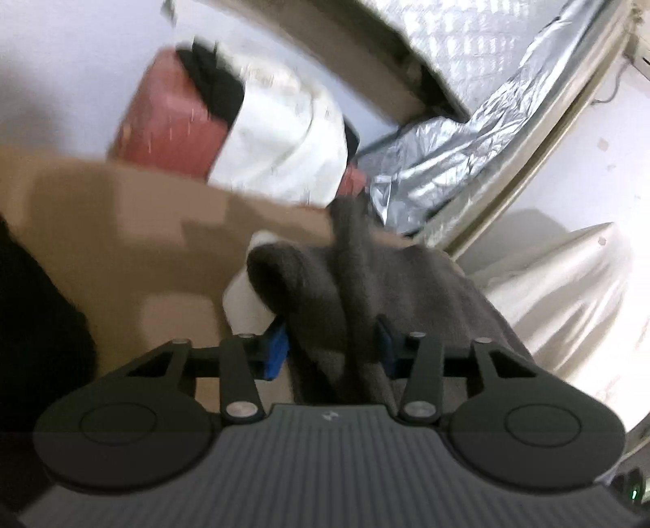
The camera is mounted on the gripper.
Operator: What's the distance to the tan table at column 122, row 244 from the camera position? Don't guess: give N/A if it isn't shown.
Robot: Somewhere near 193 mm.
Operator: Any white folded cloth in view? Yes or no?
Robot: Yes.
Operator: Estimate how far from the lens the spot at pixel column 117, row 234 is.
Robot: Somewhere near 194 mm.
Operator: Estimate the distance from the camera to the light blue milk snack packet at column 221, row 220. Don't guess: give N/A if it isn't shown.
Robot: N/A
